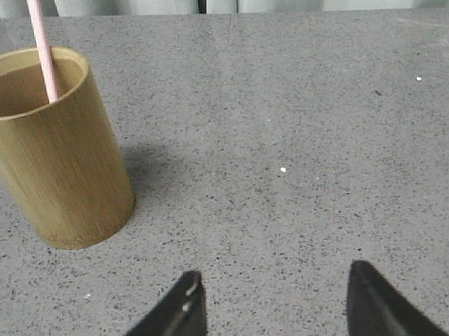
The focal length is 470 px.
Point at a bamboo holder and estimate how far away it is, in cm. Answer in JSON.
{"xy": [53, 151], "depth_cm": 28.9}
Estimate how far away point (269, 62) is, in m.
0.540
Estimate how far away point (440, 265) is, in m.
0.342
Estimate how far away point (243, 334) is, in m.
0.307
